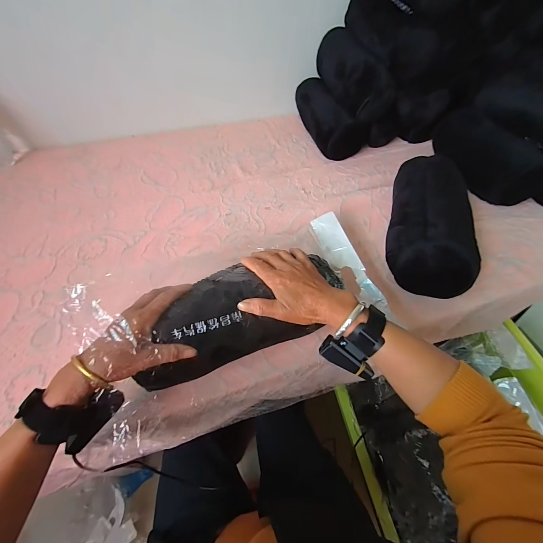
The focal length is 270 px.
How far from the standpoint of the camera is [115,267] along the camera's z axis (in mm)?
509

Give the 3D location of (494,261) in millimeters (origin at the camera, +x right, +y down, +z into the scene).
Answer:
(437, -20, 521)

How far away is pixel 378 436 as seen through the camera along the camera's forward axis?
540 mm

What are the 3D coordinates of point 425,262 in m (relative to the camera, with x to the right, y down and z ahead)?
(0.253, -0.015, 0.436)

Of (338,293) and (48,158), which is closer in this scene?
(338,293)

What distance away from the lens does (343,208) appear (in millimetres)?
621

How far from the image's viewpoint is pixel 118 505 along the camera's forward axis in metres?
0.768

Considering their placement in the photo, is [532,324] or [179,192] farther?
[532,324]

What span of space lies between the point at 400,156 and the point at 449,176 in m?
0.275

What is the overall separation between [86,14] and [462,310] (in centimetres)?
109.7

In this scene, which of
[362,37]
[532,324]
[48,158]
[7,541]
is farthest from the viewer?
[532,324]

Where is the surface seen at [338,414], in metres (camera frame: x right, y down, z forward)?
(0.164, 0.347, 0.645)

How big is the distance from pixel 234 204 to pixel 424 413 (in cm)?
52.6

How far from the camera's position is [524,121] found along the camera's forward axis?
1.930ft

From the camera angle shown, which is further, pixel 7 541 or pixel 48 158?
pixel 48 158

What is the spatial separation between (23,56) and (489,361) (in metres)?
1.332

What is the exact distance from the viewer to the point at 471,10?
22.33 inches

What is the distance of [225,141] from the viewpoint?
790mm

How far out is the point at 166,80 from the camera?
854 mm

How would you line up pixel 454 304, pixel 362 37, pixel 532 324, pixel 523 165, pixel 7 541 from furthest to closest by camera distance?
pixel 532 324
pixel 362 37
pixel 523 165
pixel 454 304
pixel 7 541

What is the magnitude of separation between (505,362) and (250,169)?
75.5cm

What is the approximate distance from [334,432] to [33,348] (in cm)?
62.5

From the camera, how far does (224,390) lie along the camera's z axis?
0.391 metres
